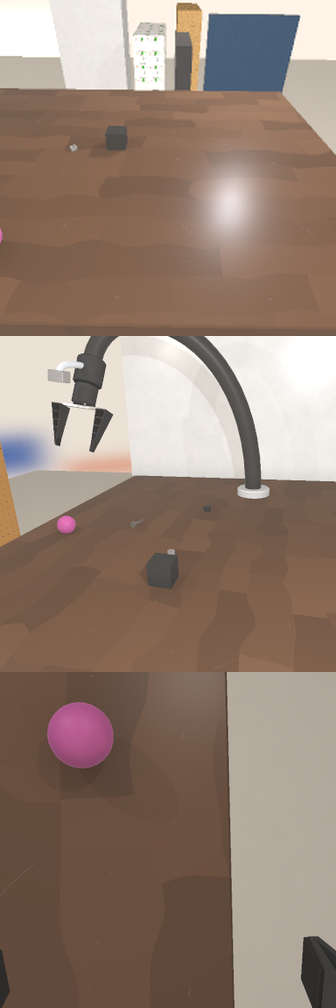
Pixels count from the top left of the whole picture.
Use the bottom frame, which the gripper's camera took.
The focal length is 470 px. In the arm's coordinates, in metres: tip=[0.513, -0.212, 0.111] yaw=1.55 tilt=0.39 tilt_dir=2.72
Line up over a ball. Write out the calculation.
Ball: at (80, 735)
Going straight down, the gripper lands at: (128, 898)
Error right in the picture ≈ -0.026 m
Error up in the picture ≈ 0.100 m
Picture right, in the arm's axes = (cos(yaw), sin(yaw)) = (cos(1.55), sin(1.55)) = (0.021, 1.000)
Picture up, in the arm's axes = (-sin(yaw), cos(yaw)) = (-1.000, 0.021)
Move = error right · picture right + error up · picture up = -0.026 · (0.021, 1.000) + 0.100 · (-1.000, 0.021) = (-0.101, -0.024) m
New position = tip + move = (0.513, -0.212) + (-0.101, -0.024) = (0.412, -0.236) m
Length of the move = √((-0.101)² + (-0.024)²) = 0.104 m
Lined up before moving (within 0.02 m)? 0.104 ≥ 0.02, so no
